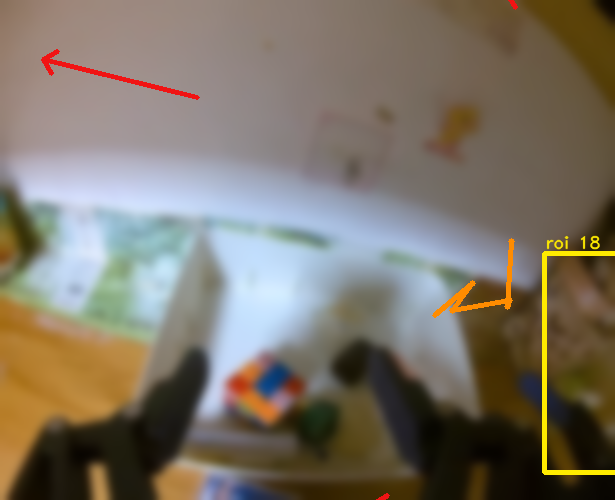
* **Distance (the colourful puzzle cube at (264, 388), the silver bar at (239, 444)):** 2 inches.
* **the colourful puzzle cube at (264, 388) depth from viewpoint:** 9 inches.
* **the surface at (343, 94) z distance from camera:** 9 inches.
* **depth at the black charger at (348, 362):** 12 inches.
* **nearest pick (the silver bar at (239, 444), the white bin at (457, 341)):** The silver bar.
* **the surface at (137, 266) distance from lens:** 13 inches.
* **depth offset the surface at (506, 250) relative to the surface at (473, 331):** -3 inches.
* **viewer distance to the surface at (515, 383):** 14 inches.
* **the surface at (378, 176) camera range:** 11 inches.
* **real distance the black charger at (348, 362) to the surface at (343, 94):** 11 inches.
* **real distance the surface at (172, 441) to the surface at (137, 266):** 13 inches.
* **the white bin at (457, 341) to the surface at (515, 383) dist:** 9 inches.
